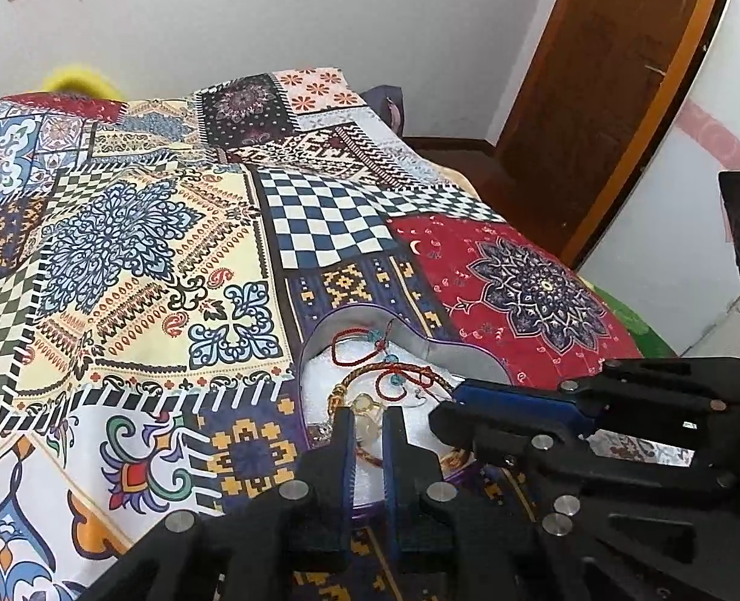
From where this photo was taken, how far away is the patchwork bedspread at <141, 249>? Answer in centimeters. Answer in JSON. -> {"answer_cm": 19.5}
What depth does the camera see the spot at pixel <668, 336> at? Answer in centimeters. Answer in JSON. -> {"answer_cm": 82.8}
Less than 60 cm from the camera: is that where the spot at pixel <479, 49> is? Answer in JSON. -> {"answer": false}
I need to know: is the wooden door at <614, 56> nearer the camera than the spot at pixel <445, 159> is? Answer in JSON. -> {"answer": true}
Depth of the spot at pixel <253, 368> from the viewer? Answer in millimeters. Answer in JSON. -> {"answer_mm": 187}
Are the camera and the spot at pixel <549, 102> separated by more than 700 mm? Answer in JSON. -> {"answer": true}
